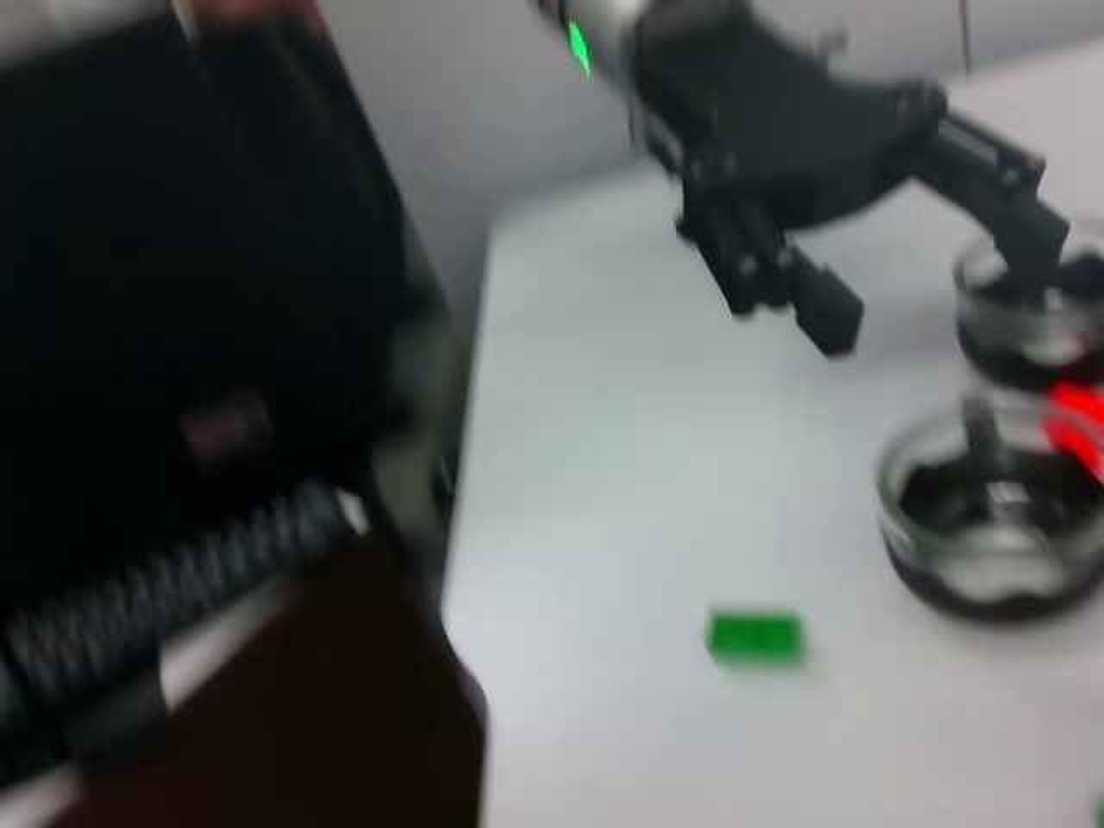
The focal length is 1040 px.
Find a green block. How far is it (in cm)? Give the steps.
Position in the image: (758, 637)
Edges: (706, 638), (804, 640)
Size in pixels = √((804 - 706)² + (640 - 638)²) = 98 px
Actual size ≈ 3.4 cm
Distance from the camera = focal length × actual size / size in pixels = 1040 × 3.4 / 98 = 36.1 cm
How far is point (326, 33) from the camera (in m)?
0.69
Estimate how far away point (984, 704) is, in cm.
33.2
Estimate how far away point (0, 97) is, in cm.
53.1
